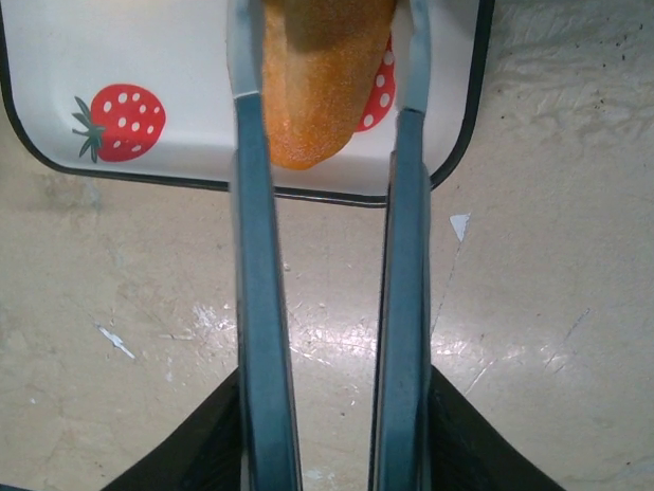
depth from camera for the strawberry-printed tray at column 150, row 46 22.6 centimeters
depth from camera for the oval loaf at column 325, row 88 15.2 centimeters
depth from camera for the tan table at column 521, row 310 21.0 centimeters
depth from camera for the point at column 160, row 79 22.9 centimeters
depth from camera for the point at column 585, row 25 17.4 centimeters
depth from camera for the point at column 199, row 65 22.1 centimeters
